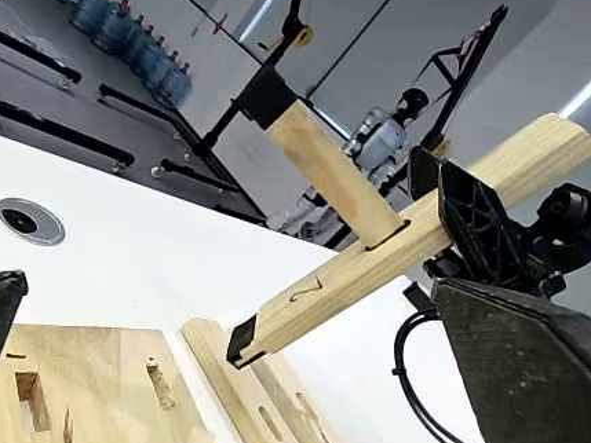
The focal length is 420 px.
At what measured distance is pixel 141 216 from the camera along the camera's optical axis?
0.485 meters

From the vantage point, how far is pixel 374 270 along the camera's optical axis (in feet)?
0.886

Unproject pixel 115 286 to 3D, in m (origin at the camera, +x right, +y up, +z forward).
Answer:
(-0.162, -0.059, 0.355)

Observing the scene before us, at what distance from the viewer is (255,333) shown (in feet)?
0.954

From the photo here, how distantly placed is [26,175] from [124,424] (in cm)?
28.1

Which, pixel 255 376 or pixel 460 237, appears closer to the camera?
pixel 460 237

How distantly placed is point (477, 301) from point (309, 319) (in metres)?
0.204

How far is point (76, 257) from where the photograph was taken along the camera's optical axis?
0.346m

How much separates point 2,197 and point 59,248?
6.6 centimetres

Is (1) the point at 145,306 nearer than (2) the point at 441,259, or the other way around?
(2) the point at 441,259

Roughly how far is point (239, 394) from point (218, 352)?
0.041m

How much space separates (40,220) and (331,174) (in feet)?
0.869

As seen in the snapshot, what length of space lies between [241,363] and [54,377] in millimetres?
123

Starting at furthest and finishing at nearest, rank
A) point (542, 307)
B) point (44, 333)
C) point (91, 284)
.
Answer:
point (91, 284), point (44, 333), point (542, 307)

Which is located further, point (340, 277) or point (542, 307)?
point (340, 277)

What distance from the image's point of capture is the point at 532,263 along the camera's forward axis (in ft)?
0.879

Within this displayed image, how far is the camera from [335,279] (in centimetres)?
28.0

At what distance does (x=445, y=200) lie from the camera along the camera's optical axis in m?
0.246

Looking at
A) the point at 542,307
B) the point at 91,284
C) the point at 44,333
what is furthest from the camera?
the point at 91,284

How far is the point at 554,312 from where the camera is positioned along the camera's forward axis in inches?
2.76

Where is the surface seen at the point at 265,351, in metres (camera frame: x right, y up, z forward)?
(-0.021, -0.091, 0.286)

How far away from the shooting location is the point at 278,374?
1.291 feet

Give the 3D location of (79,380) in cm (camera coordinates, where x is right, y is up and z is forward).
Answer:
(-12.7, -9.4, 22.7)
